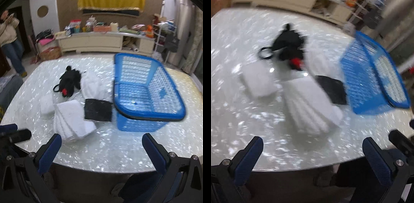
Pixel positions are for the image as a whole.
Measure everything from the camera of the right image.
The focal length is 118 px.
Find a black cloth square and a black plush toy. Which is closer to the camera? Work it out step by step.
Black cloth square: at (334, 89), depth ~ 32.6 cm
Black plush toy: at (288, 45), depth ~ 27.0 cm
Depths: 27.0 < 32.6
Closer to the camera: black plush toy
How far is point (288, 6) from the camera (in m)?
1.18
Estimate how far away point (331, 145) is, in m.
0.27
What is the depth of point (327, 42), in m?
0.45
